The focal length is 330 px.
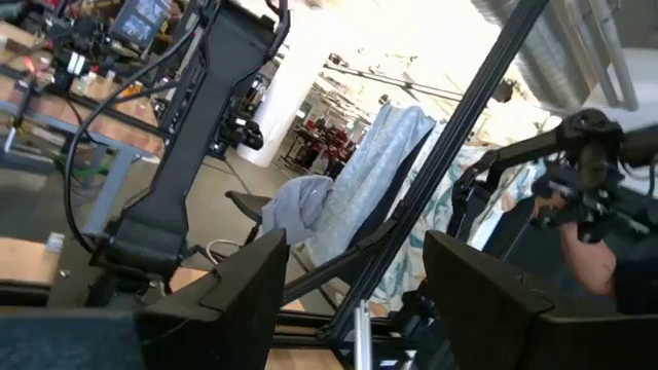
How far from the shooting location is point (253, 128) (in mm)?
1423

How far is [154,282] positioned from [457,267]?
402 millimetres

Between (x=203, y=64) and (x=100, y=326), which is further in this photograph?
(x=203, y=64)

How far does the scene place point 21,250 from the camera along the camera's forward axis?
0.44 meters

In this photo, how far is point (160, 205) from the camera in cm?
36.9

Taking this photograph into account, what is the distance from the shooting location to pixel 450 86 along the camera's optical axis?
173.74 inches

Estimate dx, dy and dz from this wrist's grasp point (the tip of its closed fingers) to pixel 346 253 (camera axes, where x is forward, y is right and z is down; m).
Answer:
(0.433, 0.016, 0.087)

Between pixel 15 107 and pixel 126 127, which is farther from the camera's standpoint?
pixel 126 127

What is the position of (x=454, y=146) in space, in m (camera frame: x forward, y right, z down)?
(0.541, 0.202, -0.067)

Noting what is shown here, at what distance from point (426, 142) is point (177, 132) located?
2.95m

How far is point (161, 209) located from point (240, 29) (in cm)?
21.3

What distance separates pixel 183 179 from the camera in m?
0.38

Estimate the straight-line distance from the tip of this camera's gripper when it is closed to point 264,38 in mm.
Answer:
320

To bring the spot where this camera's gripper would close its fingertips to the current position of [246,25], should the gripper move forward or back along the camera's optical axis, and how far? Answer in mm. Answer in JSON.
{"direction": "forward", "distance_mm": 240}

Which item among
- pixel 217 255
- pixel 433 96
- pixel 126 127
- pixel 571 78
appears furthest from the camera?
pixel 433 96

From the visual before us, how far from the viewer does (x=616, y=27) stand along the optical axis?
317.9 centimetres

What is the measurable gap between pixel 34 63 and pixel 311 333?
1559mm

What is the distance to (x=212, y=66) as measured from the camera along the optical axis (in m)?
0.35

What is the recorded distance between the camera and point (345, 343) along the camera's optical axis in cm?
60.8

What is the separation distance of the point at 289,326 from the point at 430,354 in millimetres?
380

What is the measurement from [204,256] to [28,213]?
931 millimetres

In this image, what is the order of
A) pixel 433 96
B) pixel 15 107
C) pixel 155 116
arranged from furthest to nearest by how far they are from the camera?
pixel 433 96, pixel 155 116, pixel 15 107

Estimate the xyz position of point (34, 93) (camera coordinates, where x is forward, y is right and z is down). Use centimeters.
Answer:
(108.9, -98.0, -31.3)

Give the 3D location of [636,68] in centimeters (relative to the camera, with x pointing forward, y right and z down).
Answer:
(335.2, 310.8, -121.4)

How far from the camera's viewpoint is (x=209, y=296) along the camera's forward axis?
0.204 ft

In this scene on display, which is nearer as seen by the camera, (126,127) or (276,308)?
(276,308)

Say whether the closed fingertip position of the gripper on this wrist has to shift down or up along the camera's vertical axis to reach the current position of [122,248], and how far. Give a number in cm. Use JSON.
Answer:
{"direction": "down", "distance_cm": 4.6}
